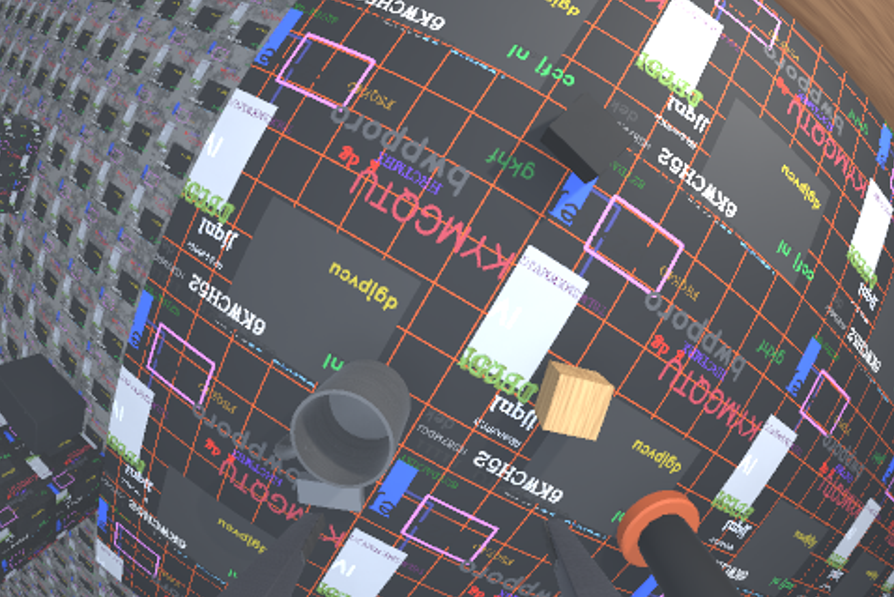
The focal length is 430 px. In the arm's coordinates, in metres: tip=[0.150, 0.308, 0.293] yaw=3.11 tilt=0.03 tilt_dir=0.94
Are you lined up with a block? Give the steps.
Block: pixel (573, 401)
Spot straight below the gripper: (452, 373)
Error right in the image ≈ 0.095 m
Error up in the image ≈ -0.009 m
Image right, in the arm's axes = (cos(yaw), sin(yaw)) = (cos(3.11), sin(3.11)) = (-1.000, 0.032)
Image up, in the arm's axes = (-sin(yaw), cos(yaw)) = (-0.032, -1.000)
Move = error right × image right + error up × image up = 0.095 × (-1.000, 0.032) + (-0.009) × (-0.032, -1.000) = (-0.095, 0.012) m
New position = tip + move = (0.150, 0.308) + (-0.095, 0.012) = (0.055, 0.320) m
Length of the move = √((-0.095)² + 0.012²) = 0.096 m
Lined up (within 0.02 m)? 0.096 ≥ 0.02, so no
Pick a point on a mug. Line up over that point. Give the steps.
Mug: pixel (348, 425)
Spot straight below the gripper: (452, 373)
Error right in the image ≈ -0.093 m
Error up in the image ≈ -0.049 m
Image right, in the arm's axes = (cos(yaw), sin(yaw)) = (cos(3.11), sin(3.11)) = (-1.000, 0.032)
Image up, in the arm's axes = (-sin(yaw), cos(yaw)) = (-0.032, -1.000)
Move = error right × image right + error up × image up = -0.093 × (-1.000, 0.032) + (-0.049) × (-0.032, -1.000) = (0.095, 0.046) m
New position = tip + move = (0.150, 0.308) + (0.095, 0.046) = (0.245, 0.354) m
Length of the move = √(0.095² + 0.046²) = 0.106 m
Lined up before the move (within 0.02 m)? 0.106 ≥ 0.02, so no
